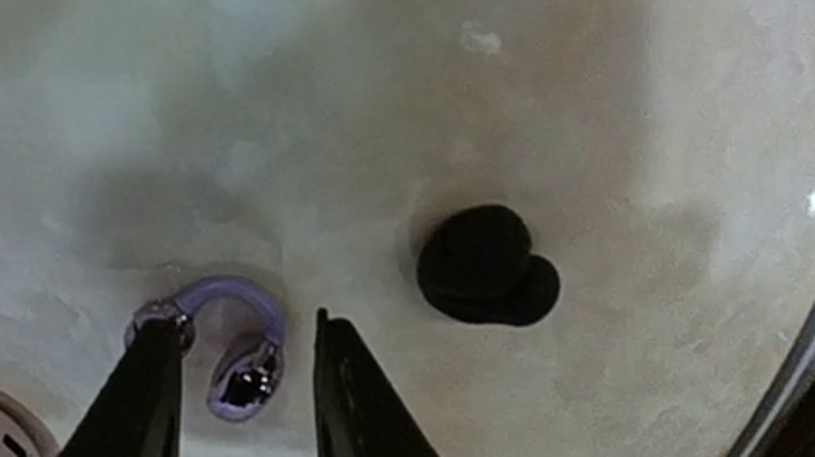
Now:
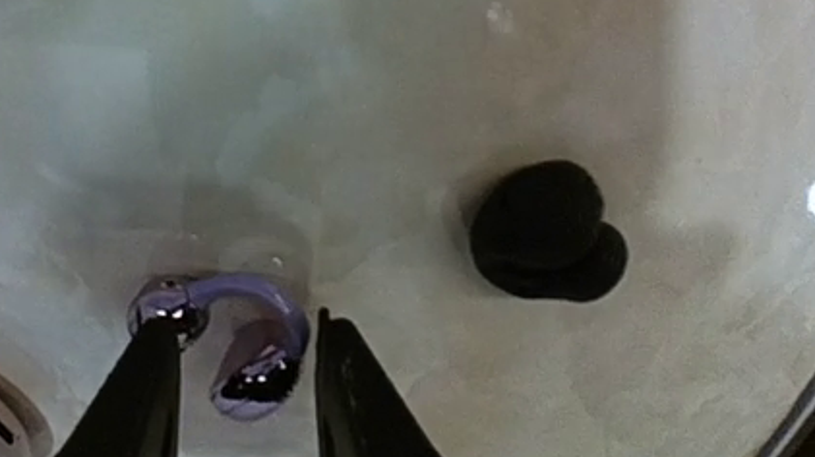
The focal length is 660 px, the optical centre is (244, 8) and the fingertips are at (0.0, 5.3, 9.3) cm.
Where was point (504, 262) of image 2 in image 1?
[445, 294]
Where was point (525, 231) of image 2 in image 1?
[461, 268]
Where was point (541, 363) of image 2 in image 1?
[494, 379]
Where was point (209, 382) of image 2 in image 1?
[203, 388]
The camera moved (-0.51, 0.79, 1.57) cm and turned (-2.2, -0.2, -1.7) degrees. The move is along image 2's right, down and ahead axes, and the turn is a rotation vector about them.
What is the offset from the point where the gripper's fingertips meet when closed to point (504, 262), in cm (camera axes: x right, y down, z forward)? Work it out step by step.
In image 1: (445, 294)
Lens distortion: too large to triangulate
Depth: about 8.8 cm
Right of the camera: about 3.8 cm
Down from the camera: about 3.8 cm
From the fingertips = (right, down, depth) - fingertips = (3.8, 3.8, 8.8) - (0.0, 5.3, 9.3) = (3.8, -1.5, -0.5) cm
Would the fingertips close on that exact spot? maybe
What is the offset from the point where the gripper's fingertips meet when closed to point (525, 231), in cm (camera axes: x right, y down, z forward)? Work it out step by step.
In image 1: (461, 268)
Lens distortion: too large to triangulate
Depth: about 8.5 cm
Right of the camera: about 4.0 cm
Down from the camera: about 3.2 cm
From the fingertips = (right, down, depth) - fingertips = (4.0, 3.2, 8.5) - (0.0, 5.3, 9.3) = (4.0, -2.1, -0.8) cm
Would the fingertips close on that exact spot? no
